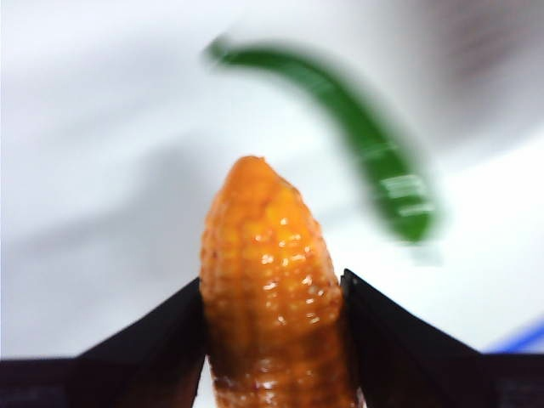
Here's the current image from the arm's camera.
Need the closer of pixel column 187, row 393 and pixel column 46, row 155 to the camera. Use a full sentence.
Comparing how far pixel column 187, row 393 and pixel column 46, row 155 are from the camera, the nearer is pixel column 187, row 393.
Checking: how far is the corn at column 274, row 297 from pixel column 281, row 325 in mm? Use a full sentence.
The distance from the corn at column 274, row 297 to pixel column 281, row 325 is 7 millimeters.
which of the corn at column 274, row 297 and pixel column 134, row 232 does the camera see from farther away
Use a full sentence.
In terms of distance to the camera, between the corn at column 274, row 297 and pixel column 134, row 232 the larger belongs to pixel column 134, row 232.
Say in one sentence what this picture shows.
It shows a close-up of a gripper holding an orange, corn-like object above a white surface where a green, chili-like object lies.
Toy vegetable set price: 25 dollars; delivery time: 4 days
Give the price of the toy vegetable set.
25 dollars
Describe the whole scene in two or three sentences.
A bumpy, glossy orange object that looks like an ear of corn is held between dark gripper fingers at the bottom of the view. Behind it, a curved green object resembling a chili pepper lies on a white surface. The background is blurry, with a greyish-brown patch at the upper right and a bit of blue at the lower right.
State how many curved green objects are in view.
Just one
